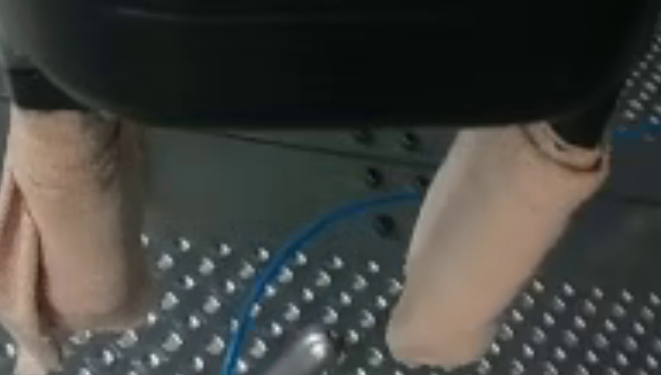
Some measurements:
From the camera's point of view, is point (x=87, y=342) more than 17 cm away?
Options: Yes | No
Yes
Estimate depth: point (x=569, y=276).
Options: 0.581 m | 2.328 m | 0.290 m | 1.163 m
0.581 m
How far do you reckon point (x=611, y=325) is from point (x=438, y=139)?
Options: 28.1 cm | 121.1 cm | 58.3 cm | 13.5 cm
13.5 cm
